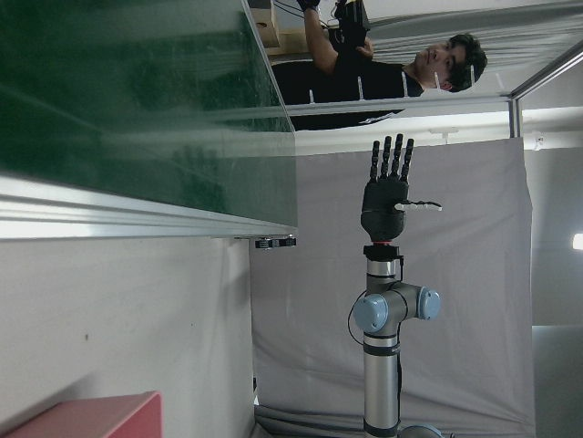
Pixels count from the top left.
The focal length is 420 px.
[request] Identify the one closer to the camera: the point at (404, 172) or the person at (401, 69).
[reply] the point at (404, 172)
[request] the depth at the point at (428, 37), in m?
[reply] approx. 2.393 m
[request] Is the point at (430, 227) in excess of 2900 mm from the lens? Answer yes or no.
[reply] no
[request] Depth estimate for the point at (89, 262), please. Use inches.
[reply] approx. 20.4 in
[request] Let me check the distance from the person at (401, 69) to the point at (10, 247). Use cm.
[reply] approx. 162.2 cm
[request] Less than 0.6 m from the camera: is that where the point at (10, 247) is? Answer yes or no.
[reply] yes
